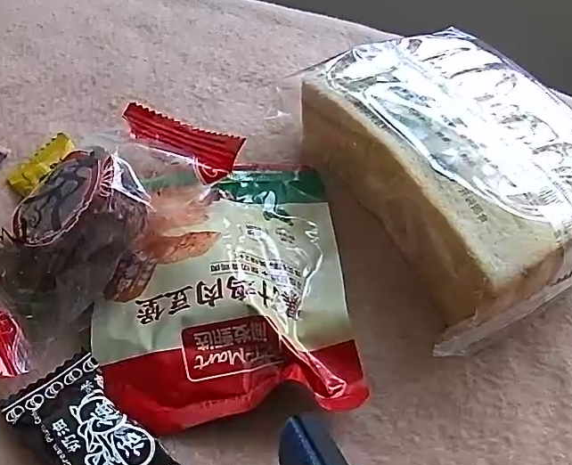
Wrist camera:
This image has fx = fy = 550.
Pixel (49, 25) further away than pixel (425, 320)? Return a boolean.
True
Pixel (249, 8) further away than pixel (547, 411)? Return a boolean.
True
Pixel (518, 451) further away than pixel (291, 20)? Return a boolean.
False
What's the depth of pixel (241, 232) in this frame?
Roughly 164 mm
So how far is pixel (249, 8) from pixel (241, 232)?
Roughly 171 mm
